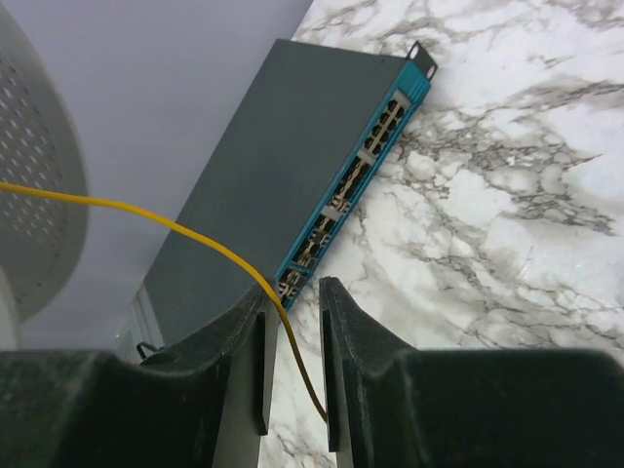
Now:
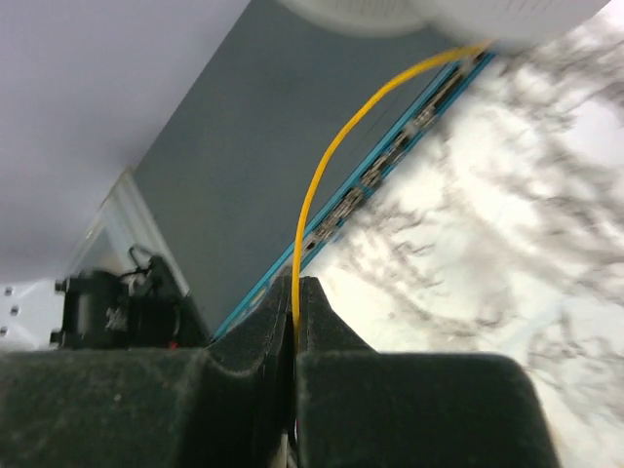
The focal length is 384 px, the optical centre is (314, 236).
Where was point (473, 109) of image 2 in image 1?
[379, 193]
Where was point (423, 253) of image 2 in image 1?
hidden
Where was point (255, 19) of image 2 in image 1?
[226, 144]
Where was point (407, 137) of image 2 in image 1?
[331, 220]
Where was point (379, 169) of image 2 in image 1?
[312, 251]
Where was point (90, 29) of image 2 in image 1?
[109, 171]
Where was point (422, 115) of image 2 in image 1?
[335, 202]
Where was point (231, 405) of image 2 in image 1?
on the gripper
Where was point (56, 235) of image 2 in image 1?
[91, 338]
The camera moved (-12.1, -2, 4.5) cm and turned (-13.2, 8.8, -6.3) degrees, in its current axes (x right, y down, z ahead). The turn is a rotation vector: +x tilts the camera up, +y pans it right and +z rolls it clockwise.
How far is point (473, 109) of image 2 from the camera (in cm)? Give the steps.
In image 1: (379, 193)
Lens distortion: small
Corrected for the turn = (379, 193) rotated by (13.2, -8.8, 6.3) degrees = (331, 105)
Disparity in x = 331 - 473 = -142 px
Pixels from centre = 331 - 314 = 17 px
Depth = (focal length * move right - pixels from centre * move ahead) / disparity = (384 * (-12.1) - 17 * 4.5) / (-142) = (-4646.4 - 76.5) / (-142) = -4722.9 / (-142) = 33.3 cm
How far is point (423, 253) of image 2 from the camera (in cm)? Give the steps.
In image 1: hidden, so can't triangulate
Estimated depth ~ 33.1 cm
